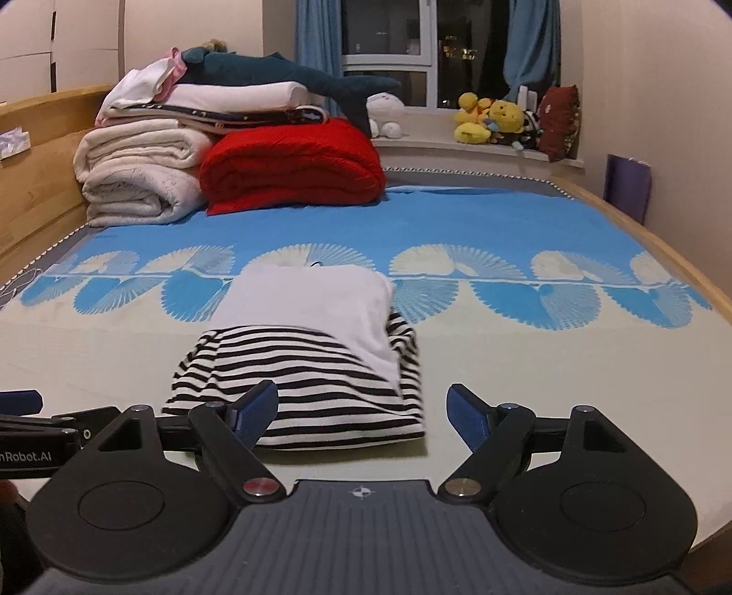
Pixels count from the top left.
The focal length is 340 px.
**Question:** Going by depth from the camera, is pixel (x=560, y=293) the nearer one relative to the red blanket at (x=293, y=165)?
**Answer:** yes

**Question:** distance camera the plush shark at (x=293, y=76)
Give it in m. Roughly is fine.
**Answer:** 0.97

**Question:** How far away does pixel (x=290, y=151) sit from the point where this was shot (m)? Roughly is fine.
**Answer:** 0.90

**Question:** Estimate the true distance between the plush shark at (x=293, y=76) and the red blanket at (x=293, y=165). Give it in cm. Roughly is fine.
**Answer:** 38

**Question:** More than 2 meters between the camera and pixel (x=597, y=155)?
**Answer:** no

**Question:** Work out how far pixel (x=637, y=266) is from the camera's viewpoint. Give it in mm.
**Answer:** 660

